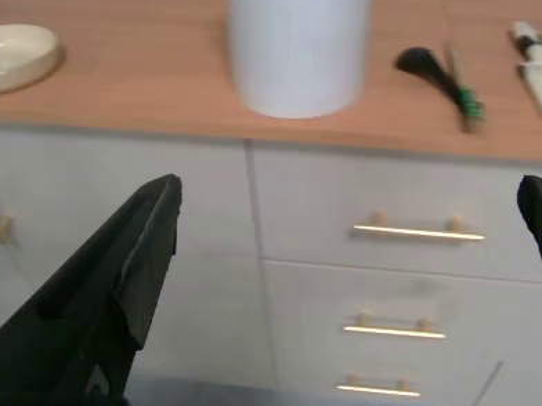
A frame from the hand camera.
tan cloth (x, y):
Tan cloth not visible.
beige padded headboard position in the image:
No beige padded headboard visible.
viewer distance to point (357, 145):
17 inches.
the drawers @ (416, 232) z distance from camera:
20 inches.
